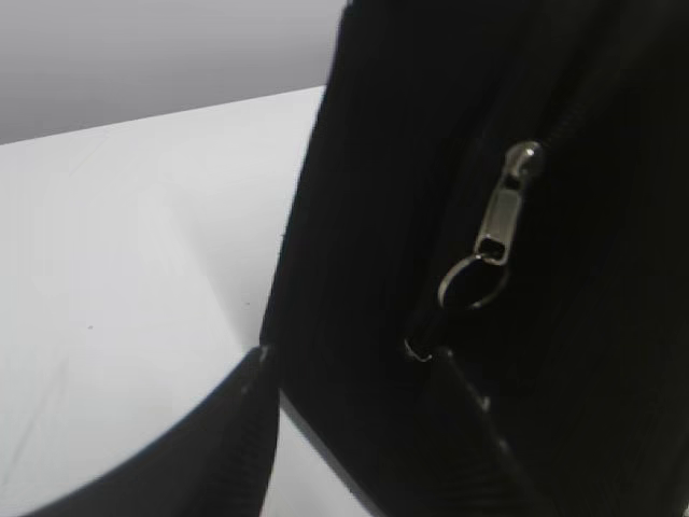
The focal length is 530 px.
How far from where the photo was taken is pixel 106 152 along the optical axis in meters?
0.37

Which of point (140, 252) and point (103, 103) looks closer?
point (140, 252)

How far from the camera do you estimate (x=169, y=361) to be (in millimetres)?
240

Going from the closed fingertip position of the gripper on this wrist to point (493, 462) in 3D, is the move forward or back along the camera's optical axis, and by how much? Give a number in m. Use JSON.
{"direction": "back", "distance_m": 0.041}

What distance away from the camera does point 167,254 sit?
0.965 ft

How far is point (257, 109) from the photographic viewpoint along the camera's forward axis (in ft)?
1.46

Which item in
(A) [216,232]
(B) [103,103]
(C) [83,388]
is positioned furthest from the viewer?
(B) [103,103]

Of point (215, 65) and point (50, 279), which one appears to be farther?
point (215, 65)

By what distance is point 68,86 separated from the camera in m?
0.43

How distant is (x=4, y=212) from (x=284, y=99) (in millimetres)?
240

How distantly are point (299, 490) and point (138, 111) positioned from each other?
1.240 feet

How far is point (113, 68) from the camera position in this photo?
1.438ft

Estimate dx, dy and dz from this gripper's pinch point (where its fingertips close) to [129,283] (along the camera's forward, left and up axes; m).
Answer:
(0.154, 0.115, 0.012)

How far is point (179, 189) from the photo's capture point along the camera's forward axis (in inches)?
13.57

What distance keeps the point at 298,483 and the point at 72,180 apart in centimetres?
24.1

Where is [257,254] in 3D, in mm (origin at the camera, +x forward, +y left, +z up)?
(303, 52, -7)

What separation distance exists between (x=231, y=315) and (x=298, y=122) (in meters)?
0.22

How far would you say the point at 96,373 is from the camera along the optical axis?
9.04 inches

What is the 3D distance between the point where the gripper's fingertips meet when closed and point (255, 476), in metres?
0.03

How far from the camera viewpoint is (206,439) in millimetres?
79

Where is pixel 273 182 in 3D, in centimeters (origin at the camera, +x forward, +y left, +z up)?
(36.3, 5.1, 4.2)

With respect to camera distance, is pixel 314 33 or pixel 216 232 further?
pixel 314 33

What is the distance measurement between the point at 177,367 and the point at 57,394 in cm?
4.7

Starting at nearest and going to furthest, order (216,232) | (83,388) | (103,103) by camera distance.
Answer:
(83,388)
(216,232)
(103,103)

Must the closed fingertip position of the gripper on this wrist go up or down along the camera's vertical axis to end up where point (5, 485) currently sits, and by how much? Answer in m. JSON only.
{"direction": "down", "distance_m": 0.054}

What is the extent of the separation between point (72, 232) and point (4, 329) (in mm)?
74

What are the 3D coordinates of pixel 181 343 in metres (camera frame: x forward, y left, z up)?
(0.249, 0.078, -0.047)
